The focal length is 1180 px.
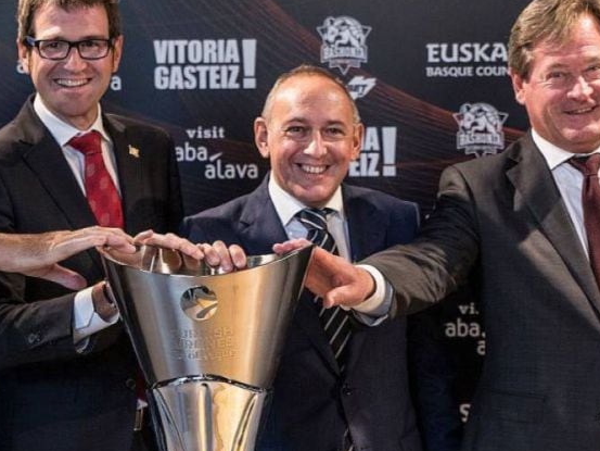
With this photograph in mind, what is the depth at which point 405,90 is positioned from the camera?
343 cm

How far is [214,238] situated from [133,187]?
22 centimetres

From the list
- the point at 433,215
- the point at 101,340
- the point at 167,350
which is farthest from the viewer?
the point at 433,215

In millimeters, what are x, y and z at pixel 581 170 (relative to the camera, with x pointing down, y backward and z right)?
(-123, -2694, 625)

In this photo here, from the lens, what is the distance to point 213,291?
162 centimetres

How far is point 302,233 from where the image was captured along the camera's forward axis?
268 centimetres

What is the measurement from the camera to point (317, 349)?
8.45 ft

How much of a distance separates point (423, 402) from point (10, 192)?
1.05 m

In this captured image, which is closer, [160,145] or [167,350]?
[167,350]

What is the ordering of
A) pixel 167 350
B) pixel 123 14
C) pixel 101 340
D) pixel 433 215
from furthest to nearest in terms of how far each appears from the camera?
1. pixel 123 14
2. pixel 433 215
3. pixel 101 340
4. pixel 167 350

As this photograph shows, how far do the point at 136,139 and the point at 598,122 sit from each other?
105 centimetres

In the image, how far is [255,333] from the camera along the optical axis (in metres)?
1.66

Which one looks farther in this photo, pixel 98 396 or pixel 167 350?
pixel 98 396

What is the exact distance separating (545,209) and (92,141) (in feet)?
3.36

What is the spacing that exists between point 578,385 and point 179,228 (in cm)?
96

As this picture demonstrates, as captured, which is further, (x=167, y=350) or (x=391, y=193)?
(x=391, y=193)

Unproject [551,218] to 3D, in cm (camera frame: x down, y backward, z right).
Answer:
(-1, -263, 55)

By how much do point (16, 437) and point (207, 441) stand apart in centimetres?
94

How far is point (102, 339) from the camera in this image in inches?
91.6

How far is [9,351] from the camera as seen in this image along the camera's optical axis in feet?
7.62

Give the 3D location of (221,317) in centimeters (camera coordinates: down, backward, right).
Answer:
(13, -163, -11)

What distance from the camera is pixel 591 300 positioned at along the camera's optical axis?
256cm

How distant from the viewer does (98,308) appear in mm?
2117
